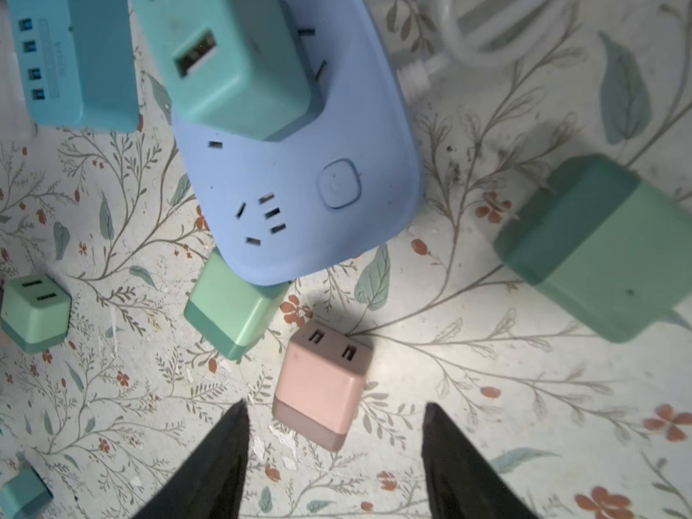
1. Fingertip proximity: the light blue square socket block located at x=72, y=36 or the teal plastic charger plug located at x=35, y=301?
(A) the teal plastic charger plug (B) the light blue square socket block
B
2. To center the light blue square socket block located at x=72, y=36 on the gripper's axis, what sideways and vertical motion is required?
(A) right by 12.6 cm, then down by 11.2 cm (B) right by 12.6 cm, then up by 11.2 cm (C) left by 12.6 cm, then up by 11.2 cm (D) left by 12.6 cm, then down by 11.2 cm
C
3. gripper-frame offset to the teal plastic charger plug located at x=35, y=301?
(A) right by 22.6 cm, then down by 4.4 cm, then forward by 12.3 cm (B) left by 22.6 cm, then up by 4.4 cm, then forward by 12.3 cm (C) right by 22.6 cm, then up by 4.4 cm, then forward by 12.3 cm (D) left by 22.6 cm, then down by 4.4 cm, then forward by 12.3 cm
D
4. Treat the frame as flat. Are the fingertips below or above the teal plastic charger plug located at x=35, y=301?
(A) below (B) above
A
